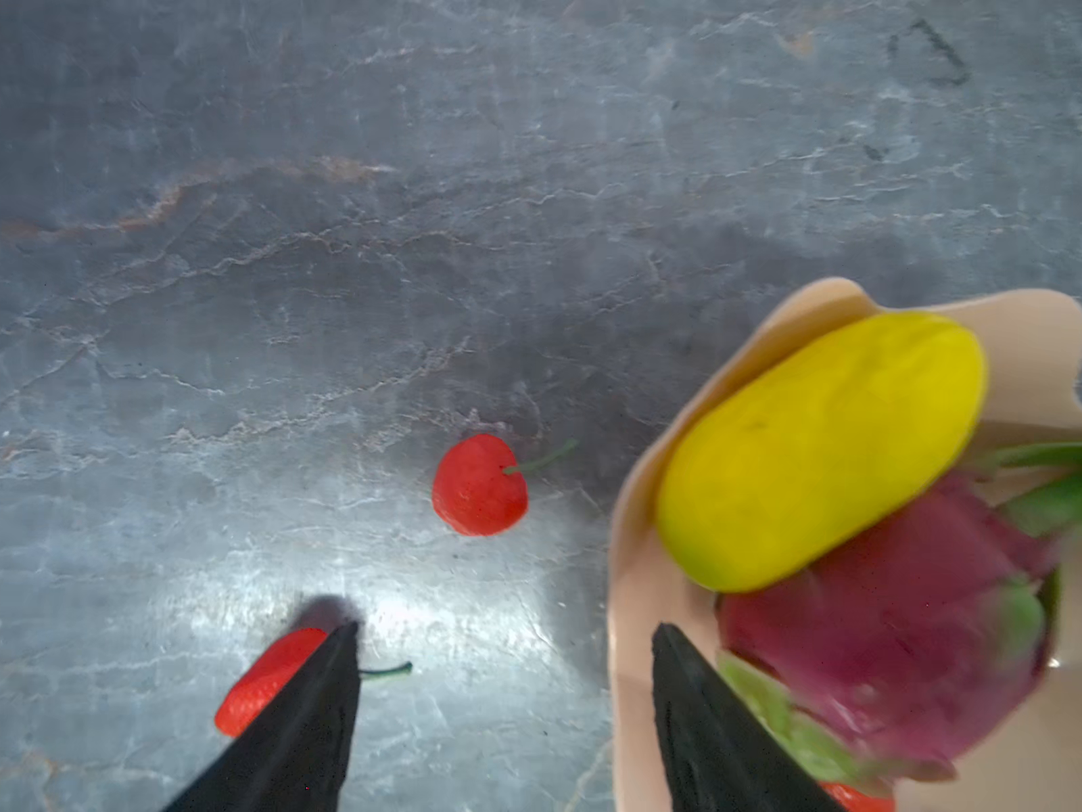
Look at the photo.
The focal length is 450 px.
Q: Which direction, left or right as seen by the camera, moves the red berry located at x=478, y=497 horizontally farther from the dragon fruit located at x=884, y=655?
A: left
Q: If this photo were mirrored horizontally, which would appear on the left, the red berry located at x=478, y=497 or the yellow ridged fruit located at x=830, y=441?
A: the yellow ridged fruit
Q: If fog creeps into the image from the bottom edge, which of the yellow ridged fruit located at x=830, y=441 or the dragon fruit located at x=884, y=655 is swallowed first?
A: the dragon fruit
Q: Is the claim 'the dragon fruit located at x=884, y=655 is not on the right side of the photo' correct?
A: no
Q: If the robot turns its camera a little to the left, does the yellow ridged fruit located at x=830, y=441 move toward the middle of the view?
A: no
